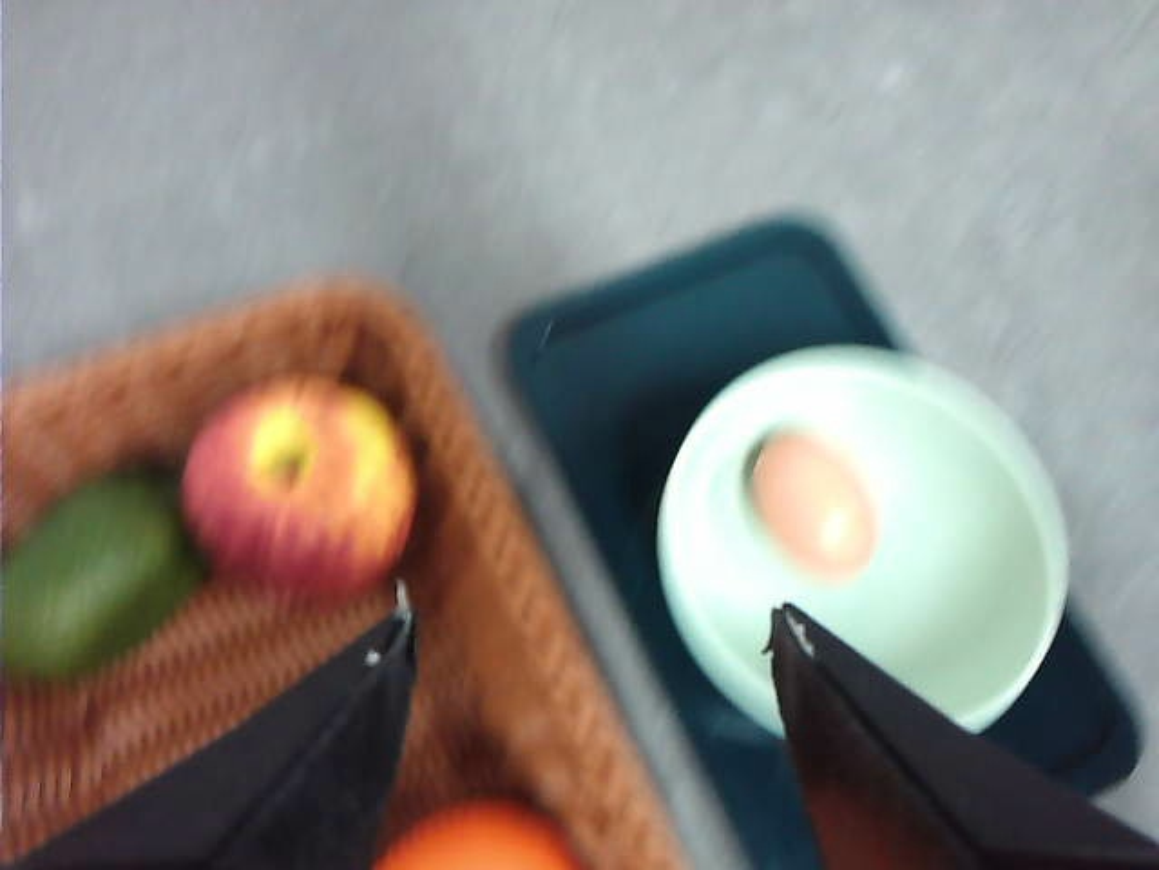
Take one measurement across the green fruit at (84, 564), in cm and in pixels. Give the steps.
Physical span ≈ 5.3 cm
Opposite edges: (48, 510), (136, 642)
Apparent span = √((136 - 48)² + (642 - 510)²) = 159 px
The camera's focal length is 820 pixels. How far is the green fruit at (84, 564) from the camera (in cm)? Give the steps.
Distance from the camera = focal length · physical span / apparent span = 820 · 5.3 / 159 = 27.3 cm
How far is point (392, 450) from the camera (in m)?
0.272
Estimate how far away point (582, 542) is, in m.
0.333
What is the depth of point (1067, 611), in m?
0.338
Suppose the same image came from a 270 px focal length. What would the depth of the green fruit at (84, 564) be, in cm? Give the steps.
Distance from the camera = focal length · physical span / apparent span = 270 · 5.3 / 159 = 9.0 cm
